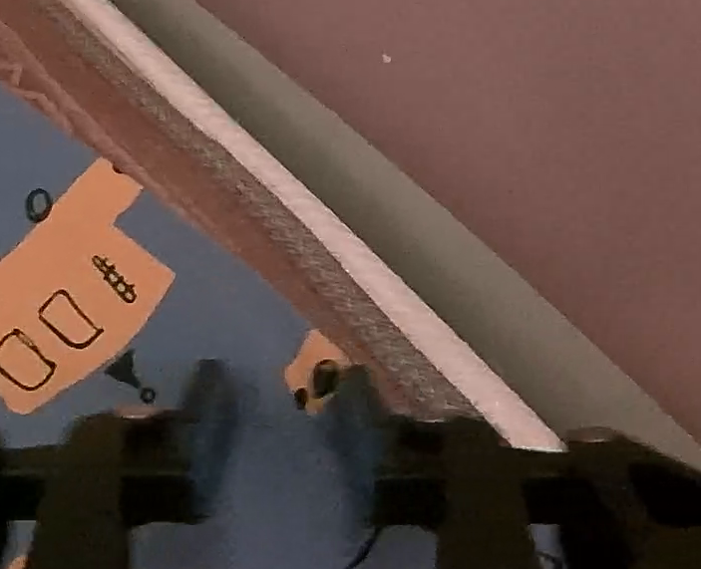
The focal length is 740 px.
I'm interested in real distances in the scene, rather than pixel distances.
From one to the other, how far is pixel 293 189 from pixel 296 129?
2.9cm

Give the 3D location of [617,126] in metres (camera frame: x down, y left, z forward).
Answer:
(-0.033, -0.059, 0.153)

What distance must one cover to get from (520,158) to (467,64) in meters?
0.026

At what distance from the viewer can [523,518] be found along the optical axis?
0.250 ft

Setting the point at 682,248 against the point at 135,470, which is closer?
the point at 135,470

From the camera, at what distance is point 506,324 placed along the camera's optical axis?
0.634 feet

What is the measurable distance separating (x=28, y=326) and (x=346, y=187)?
0.097 metres

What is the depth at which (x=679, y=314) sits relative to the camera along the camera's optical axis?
164 mm

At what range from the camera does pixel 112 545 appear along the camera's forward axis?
0.066m

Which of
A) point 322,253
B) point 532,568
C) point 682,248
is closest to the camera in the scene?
point 532,568

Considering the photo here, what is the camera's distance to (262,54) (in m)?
0.233

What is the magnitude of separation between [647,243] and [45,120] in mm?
168

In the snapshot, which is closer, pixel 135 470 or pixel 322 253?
pixel 135 470

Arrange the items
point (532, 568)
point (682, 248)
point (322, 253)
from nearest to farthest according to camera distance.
point (532, 568)
point (682, 248)
point (322, 253)

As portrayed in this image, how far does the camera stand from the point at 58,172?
194 mm

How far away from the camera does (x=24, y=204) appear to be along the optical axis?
0.188 metres

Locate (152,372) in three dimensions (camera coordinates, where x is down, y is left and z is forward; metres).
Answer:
(0.020, 0.043, 0.161)

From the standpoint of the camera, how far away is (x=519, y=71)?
16.6cm

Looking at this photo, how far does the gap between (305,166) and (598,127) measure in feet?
0.312

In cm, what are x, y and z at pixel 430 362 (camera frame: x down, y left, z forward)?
(1.9, -2.0, 18.3)

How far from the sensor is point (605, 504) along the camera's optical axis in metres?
0.077

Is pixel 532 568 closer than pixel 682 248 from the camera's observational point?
Yes
